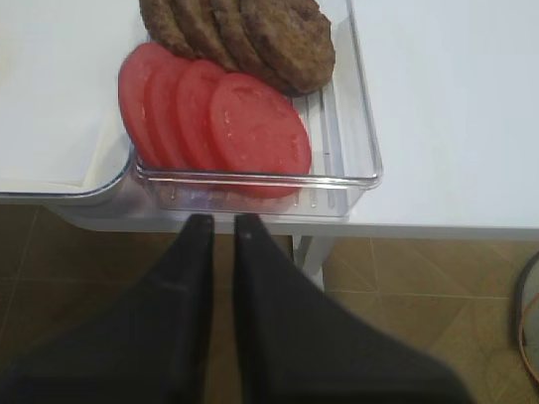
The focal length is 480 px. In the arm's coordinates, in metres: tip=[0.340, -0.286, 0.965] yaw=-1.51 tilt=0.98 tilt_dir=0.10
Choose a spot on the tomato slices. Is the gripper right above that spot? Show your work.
Tomato slices: pixel (215, 121)
Spot straight below the gripper: (240, 369)
Gap right in the image ~ -0.011 m
Gap up in the image ~ 0.120 m
Image right, in the arm's axes = (cos(yaw), sin(yaw)) = (cos(-1.51), sin(-1.51)) = (0.061, -0.998)
Image up, in the arm's axes = (-sin(yaw), cos(yaw)) = (0.998, 0.061)
Move = gap right * image right + gap up * image up = -0.011 * (0.061, -0.998) + 0.120 * (0.998, 0.061) = (0.119, 0.018) m
Target = tip + move = (0.340, -0.286) + (0.119, 0.018) = (0.459, -0.268) m
Distance to move = sqrt(0.119**2 + 0.018**2) = 0.120 m
Lined up (within 0.02 m)? 0.120 >= 0.02, so no
